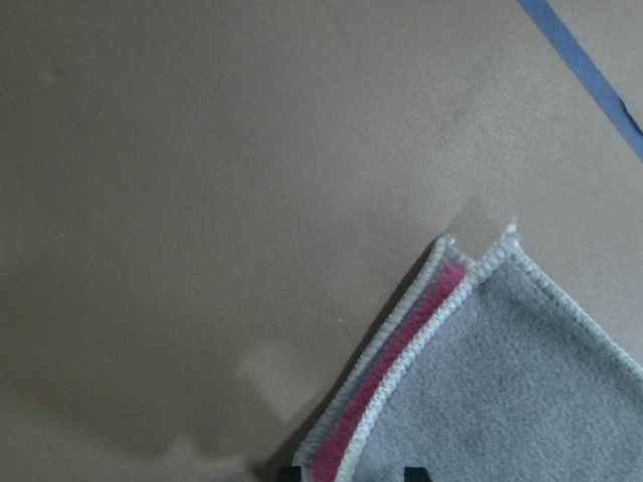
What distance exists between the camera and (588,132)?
18.5 centimetres

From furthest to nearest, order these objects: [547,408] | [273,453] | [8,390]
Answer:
[547,408], [273,453], [8,390]

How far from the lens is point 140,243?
5.53 inches

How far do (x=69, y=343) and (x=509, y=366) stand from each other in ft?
0.496

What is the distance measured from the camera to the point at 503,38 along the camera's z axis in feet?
0.564

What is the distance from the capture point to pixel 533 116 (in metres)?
0.178

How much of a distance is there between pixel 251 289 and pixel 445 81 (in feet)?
0.327

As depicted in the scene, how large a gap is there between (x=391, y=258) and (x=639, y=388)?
0.124 meters

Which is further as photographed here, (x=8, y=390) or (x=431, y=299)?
(x=431, y=299)

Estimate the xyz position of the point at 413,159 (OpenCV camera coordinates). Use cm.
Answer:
(3.2, -3.0, 16.4)

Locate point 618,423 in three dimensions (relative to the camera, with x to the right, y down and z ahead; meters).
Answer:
(0.122, 0.074, 0.192)

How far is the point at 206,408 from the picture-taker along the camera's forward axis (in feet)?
0.489

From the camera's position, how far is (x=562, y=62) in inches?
7.09

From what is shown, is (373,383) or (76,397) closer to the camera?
(76,397)

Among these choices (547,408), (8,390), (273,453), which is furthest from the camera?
(547,408)

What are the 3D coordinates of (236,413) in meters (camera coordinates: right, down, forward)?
(-0.028, 0.055, 0.152)

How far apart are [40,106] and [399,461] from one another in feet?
0.528

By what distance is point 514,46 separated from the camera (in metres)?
0.174

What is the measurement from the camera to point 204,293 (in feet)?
0.482

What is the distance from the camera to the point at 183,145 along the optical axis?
0.142 meters

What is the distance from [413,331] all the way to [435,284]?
19 mm

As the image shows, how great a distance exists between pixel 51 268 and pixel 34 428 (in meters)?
0.047
